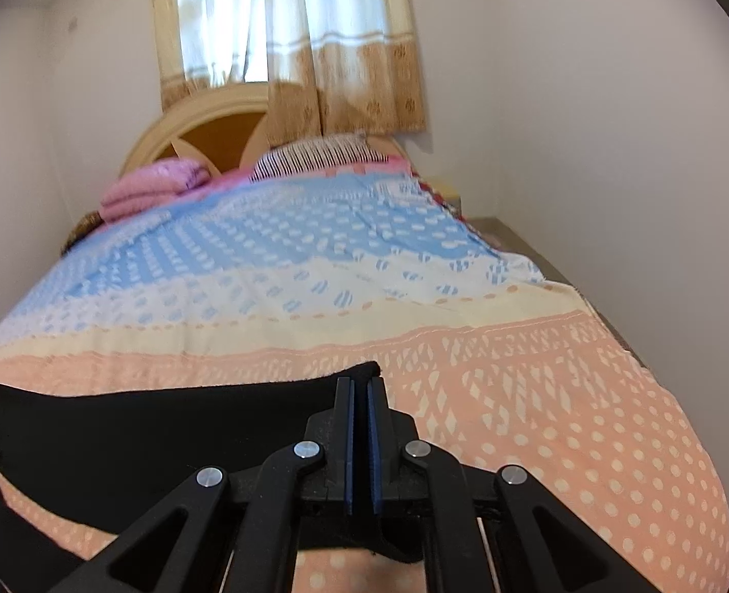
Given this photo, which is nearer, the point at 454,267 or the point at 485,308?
the point at 485,308

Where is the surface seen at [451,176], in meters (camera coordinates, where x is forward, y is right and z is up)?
(1.754, 0.532, 0.728)

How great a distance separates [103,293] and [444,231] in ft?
2.57

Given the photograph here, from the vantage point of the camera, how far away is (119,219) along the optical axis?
3.946 ft

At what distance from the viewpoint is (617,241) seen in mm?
901

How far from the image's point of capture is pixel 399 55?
4.350ft

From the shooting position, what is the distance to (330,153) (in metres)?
1.35

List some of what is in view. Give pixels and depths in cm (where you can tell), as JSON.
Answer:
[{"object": "curtained window", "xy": [280, 29]}, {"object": "pants", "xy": [147, 428]}, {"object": "striped pillow", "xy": [321, 155], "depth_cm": 133.8}]

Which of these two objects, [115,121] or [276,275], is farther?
[115,121]

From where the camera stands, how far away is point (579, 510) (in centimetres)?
12.4

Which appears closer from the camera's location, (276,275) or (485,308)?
(485,308)

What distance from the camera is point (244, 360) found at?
1.133 ft

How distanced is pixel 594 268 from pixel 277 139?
166.9 centimetres

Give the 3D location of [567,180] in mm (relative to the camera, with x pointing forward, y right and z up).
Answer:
(1120, 913, 523)

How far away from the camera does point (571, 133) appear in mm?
982

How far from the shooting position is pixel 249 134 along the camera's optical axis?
4.861 ft

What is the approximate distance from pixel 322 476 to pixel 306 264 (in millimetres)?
483

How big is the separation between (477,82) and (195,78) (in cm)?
162.1
